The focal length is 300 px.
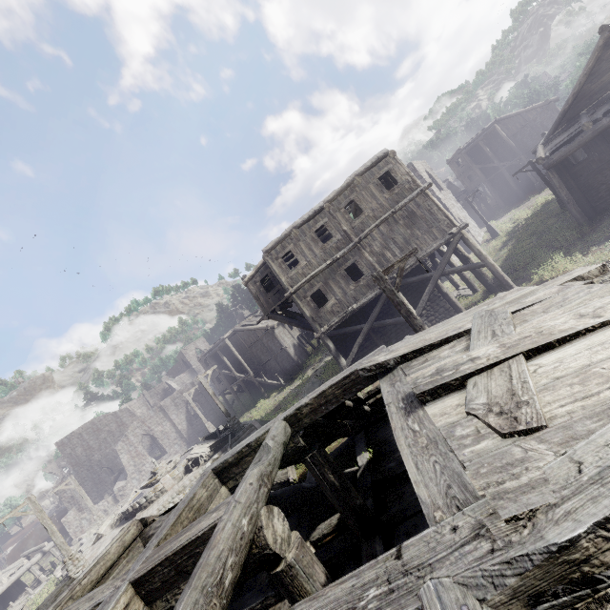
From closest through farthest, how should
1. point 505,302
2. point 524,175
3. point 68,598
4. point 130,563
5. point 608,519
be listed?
point 608,519
point 505,302
point 68,598
point 130,563
point 524,175

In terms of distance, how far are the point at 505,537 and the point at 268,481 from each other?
3.76m

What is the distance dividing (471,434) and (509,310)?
2872mm

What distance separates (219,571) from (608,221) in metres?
22.0

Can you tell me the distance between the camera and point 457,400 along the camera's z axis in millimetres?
2650

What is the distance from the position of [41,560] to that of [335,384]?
52397 mm

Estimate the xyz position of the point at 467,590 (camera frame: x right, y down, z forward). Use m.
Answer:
(0.68, 1.20, 1.28)

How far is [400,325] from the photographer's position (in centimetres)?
1866

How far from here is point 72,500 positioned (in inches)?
1485

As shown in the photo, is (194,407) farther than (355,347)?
Yes

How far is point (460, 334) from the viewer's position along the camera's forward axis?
13.9 feet

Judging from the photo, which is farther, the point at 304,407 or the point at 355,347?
the point at 355,347

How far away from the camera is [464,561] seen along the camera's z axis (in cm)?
136

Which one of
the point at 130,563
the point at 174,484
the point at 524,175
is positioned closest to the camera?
the point at 130,563

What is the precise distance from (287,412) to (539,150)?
2133 centimetres

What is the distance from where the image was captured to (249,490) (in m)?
4.07

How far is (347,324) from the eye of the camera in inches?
750

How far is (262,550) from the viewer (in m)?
3.68

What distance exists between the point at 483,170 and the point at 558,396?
52003 millimetres

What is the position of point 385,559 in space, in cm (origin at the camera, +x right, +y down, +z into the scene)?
(44, 138, 165)

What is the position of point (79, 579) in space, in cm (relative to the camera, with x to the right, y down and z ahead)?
(-415, 505, 562)

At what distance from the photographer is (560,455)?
1510mm
